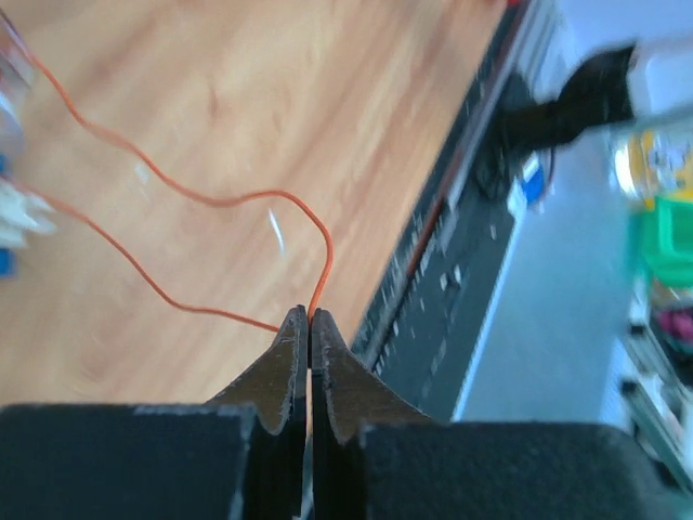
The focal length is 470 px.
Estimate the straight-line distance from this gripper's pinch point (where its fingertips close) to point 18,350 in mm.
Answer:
183

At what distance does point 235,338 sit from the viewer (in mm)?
321

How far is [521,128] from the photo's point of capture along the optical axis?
1.845 feet

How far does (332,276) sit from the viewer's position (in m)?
0.388

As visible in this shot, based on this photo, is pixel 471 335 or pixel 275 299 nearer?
pixel 275 299

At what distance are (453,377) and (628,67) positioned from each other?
0.343 metres

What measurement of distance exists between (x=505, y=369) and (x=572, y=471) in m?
0.554

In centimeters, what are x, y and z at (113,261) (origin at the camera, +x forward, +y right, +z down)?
(26.9, -13.9, 0.1)

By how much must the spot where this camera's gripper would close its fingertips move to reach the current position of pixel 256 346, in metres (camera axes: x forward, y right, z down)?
(0.183, -0.053, 0.043)

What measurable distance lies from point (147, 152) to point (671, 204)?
3.080ft

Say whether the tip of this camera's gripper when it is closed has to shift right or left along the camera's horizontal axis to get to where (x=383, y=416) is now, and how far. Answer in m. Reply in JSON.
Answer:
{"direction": "right", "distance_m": 0.018}

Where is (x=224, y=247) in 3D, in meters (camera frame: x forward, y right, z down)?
(0.321, -0.085, -0.009)

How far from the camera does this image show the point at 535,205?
0.631m

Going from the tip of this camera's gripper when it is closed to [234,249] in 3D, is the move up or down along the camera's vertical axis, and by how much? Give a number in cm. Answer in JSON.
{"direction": "up", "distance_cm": 2.6}

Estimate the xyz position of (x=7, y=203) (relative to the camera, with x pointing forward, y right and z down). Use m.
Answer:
(0.211, -0.162, -0.027)

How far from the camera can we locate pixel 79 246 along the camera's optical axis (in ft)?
0.843

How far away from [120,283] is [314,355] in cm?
21.2

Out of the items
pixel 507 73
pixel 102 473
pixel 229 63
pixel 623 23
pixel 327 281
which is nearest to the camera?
pixel 102 473

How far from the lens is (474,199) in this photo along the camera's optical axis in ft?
1.767

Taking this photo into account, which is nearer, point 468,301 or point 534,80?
point 468,301

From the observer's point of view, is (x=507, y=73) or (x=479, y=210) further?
(x=507, y=73)

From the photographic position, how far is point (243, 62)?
1.128 feet

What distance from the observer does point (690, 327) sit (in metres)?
3.540

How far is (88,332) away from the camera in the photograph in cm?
25.6

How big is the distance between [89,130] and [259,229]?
0.128 metres

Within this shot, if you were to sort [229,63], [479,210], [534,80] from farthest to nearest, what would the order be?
[534,80] > [479,210] > [229,63]

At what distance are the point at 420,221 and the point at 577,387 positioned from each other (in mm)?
390
